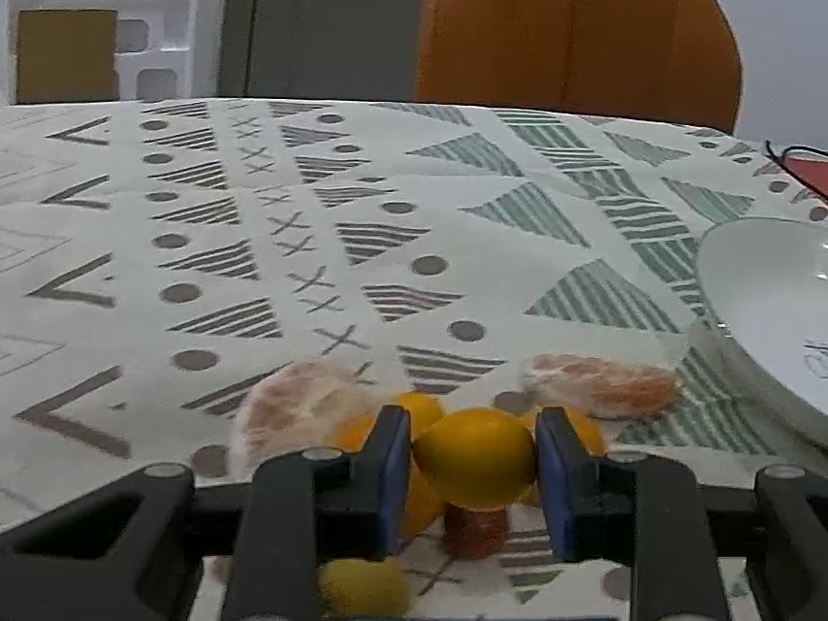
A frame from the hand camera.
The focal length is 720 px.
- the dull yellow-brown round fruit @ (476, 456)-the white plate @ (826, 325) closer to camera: dull yellow-brown round fruit
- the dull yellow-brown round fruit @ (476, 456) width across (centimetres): 2.2
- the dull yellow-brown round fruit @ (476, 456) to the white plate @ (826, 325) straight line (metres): 0.341
